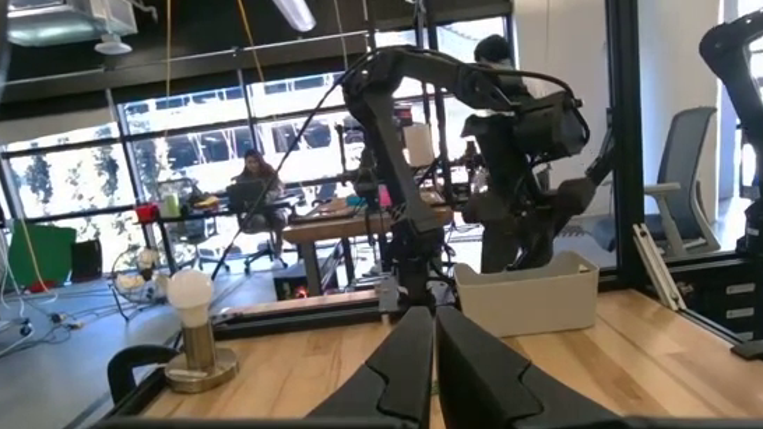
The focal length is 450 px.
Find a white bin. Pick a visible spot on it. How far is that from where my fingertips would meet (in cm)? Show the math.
Where the fingertips would meet: at (435, 331), depth ≈ 11.0 cm
White bin: at (524, 302), depth ≈ 62.0 cm
Ahead = object depth − fingertip depth = 62.0 − 11.0 = 51.0 cm
Right of the fingertips ≈ 17.0 cm
Down from the fingertips ≈ 5.0 cm
Straight-line distance = √(ahead² + right² + down²) = √(51.0² + 17.0² + 5.0²) = 54.0 cm
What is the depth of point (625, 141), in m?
0.701
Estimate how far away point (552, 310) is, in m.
0.621
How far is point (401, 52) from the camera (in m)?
0.662
